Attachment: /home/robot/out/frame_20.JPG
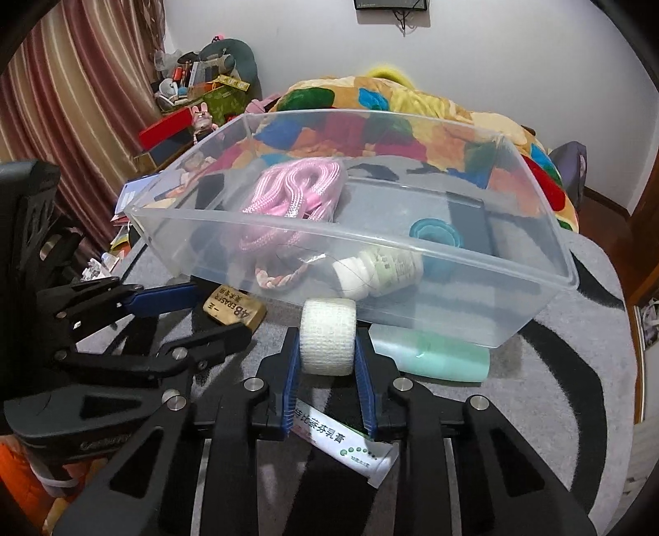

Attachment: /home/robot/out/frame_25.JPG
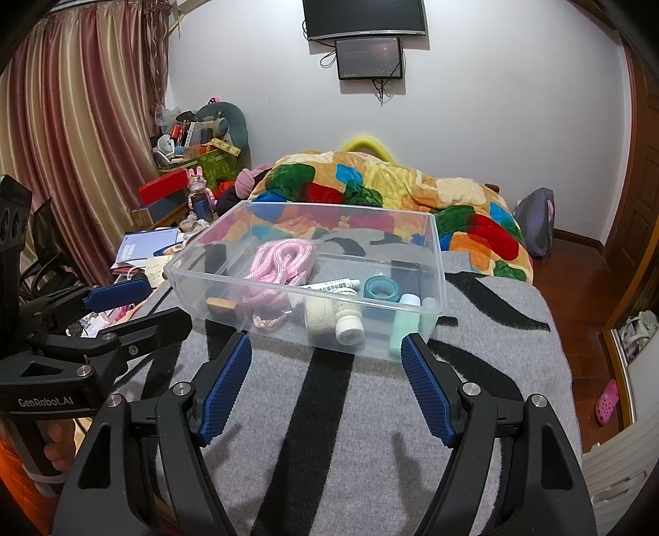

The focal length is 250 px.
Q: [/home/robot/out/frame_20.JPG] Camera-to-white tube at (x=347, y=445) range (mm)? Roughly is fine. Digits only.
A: 95
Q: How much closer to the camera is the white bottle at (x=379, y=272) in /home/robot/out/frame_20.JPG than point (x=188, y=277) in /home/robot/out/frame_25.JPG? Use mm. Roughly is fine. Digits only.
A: 114
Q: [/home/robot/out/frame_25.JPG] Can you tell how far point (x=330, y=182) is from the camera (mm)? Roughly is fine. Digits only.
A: 754
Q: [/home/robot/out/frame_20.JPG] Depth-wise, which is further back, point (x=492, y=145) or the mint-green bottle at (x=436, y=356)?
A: point (x=492, y=145)
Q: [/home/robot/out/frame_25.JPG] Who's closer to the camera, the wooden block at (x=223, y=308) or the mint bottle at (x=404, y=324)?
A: mint bottle
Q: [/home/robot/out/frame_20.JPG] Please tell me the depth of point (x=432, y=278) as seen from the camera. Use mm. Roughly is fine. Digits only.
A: 94
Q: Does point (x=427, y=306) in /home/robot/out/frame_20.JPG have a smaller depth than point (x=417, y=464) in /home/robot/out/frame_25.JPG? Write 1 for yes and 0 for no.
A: 1
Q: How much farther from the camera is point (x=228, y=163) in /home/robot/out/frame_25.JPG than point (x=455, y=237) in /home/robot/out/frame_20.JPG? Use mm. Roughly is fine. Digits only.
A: 1487
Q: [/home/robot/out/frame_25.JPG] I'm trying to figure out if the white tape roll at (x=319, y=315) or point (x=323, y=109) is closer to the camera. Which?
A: white tape roll at (x=319, y=315)
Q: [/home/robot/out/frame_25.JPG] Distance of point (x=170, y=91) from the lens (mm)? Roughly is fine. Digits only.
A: 1474
